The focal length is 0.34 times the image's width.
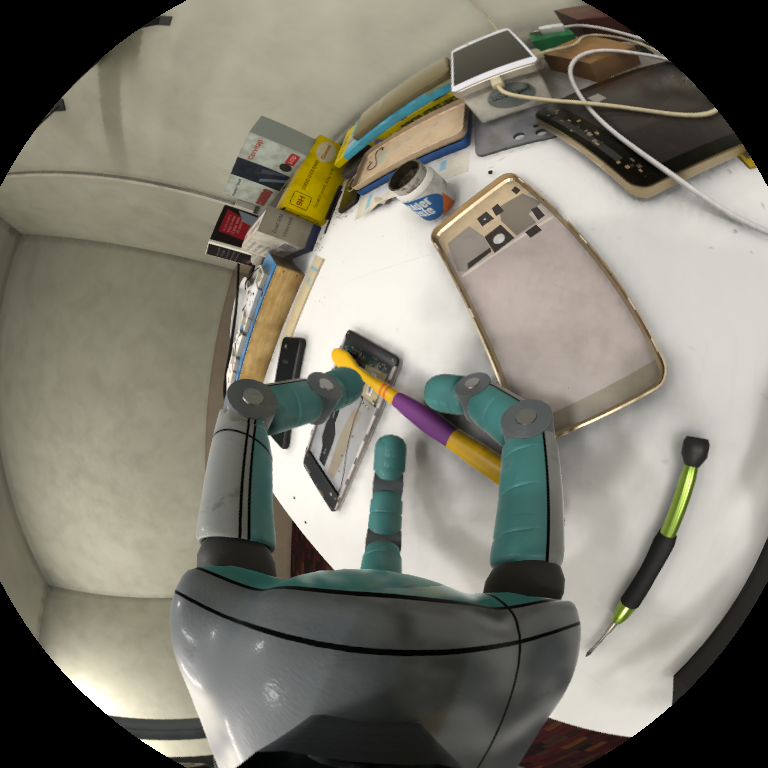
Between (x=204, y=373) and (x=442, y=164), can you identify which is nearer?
(x=442, y=164)

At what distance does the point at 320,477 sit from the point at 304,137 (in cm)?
44.7

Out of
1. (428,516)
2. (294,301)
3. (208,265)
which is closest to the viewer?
(428,516)

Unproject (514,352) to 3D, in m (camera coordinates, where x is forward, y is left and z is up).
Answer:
(0.118, -0.065, 0.016)

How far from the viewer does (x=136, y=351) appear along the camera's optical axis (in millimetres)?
1070

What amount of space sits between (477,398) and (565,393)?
46mm

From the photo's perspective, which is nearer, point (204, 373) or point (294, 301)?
point (294, 301)

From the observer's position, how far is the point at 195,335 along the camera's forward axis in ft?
4.372

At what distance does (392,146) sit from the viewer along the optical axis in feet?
0.684

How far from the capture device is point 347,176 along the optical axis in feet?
0.941

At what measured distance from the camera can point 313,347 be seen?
0.279 metres

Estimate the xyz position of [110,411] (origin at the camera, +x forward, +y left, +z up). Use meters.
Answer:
(0.968, 1.704, -0.171)

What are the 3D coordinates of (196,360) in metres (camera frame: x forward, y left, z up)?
(1.361, 1.199, 0.150)

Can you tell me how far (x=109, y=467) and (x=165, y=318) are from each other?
42.40 inches

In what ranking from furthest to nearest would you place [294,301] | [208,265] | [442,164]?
[208,265] > [294,301] > [442,164]

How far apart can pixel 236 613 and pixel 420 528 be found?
14.4 cm

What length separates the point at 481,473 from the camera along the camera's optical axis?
0.408ft

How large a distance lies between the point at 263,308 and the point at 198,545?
7.090 ft

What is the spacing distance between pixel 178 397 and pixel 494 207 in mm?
1825

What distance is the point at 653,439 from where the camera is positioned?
0.064 meters

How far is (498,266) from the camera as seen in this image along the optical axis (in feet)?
0.418

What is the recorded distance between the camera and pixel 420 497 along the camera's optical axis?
0.151m
